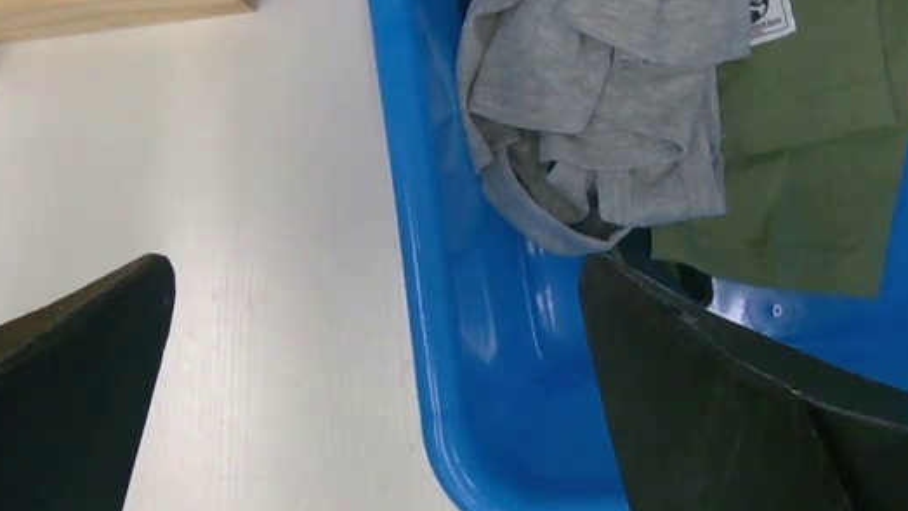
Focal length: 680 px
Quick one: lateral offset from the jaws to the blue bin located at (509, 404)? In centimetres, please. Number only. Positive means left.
-5.6
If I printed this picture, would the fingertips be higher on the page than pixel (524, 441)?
yes
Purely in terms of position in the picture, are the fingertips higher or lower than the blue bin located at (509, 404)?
higher
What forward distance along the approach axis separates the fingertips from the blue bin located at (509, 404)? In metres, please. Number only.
0.033
